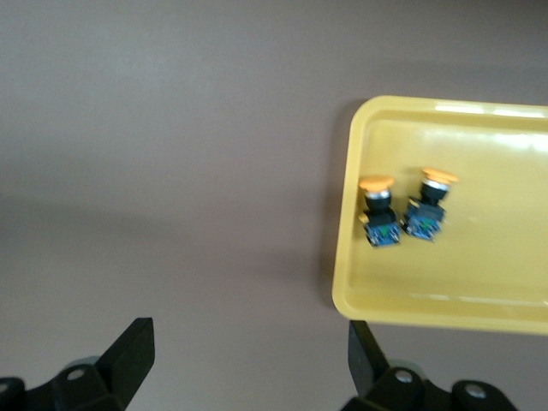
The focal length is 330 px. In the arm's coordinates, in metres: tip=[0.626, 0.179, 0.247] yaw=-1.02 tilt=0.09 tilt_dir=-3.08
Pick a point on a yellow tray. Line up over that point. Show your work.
Yellow tray: pixel (480, 278)
Spot straight below the gripper: (273, 216)
Offset right in the image ≈ 0.263 m
Offset up in the image ≈ -0.085 m
Image right, in the arm's axes = (cos(yaw), sin(yaw)) = (cos(-1.02), sin(-1.02)) = (0.523, -0.852)
Image up, in the arm's axes = (-sin(yaw), cos(yaw)) = (0.852, 0.523)
Move = offset right × image right + offset up × image up = 0.263 × (0.523, -0.852) + (-0.085) × (0.852, 0.523) = (0.065, -0.269) m
New position = tip + move = (0.626, 0.179) + (0.065, -0.269) = (0.691, -0.090) m
Distance to move = √(0.065² + (-0.269)²) = 0.277 m
Lined up before the move (within 0.02 m)? 0.277 ≥ 0.02, so no
